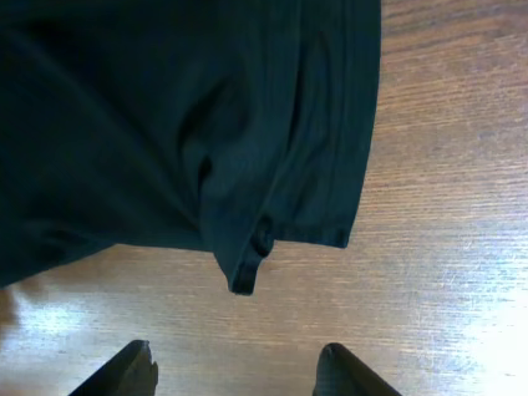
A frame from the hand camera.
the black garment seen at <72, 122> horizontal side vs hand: left
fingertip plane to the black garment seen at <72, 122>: 8.8 inches
